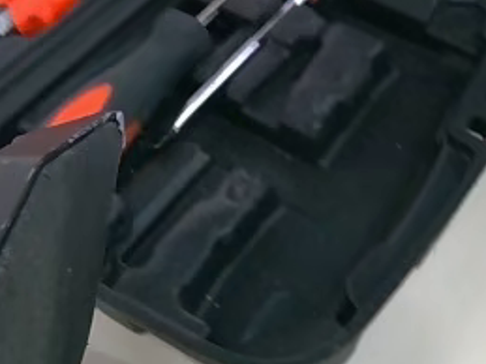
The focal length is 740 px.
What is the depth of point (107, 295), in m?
0.209
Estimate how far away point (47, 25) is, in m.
0.284
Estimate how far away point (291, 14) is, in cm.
29.0
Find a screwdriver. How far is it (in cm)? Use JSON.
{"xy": [149, 74], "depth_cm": 26.2}
